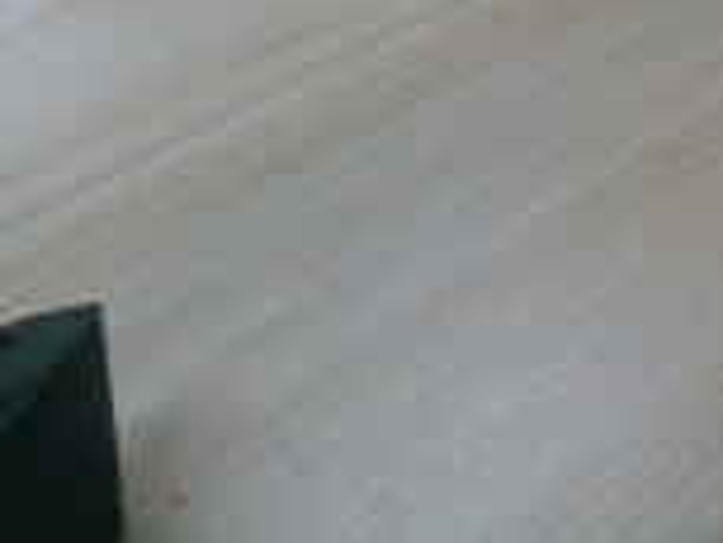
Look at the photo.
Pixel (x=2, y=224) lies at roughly 0.124 m from the camera.
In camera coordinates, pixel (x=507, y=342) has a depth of 0.113 m.
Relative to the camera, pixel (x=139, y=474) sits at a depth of 0.107 m.
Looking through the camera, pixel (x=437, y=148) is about 0.126 m away.
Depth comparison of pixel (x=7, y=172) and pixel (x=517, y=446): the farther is pixel (x=7, y=172).
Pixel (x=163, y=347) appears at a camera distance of 0.114 m.
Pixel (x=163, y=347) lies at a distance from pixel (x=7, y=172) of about 0.032 m.
